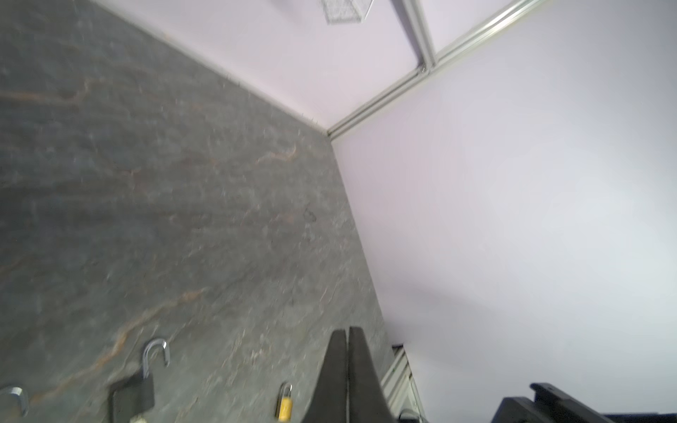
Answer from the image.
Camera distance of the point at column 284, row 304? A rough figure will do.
43cm

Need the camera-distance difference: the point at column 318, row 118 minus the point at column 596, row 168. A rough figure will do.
26cm

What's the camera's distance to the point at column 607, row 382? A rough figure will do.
53cm

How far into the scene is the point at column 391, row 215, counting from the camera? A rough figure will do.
77cm

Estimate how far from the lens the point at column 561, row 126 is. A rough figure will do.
59cm

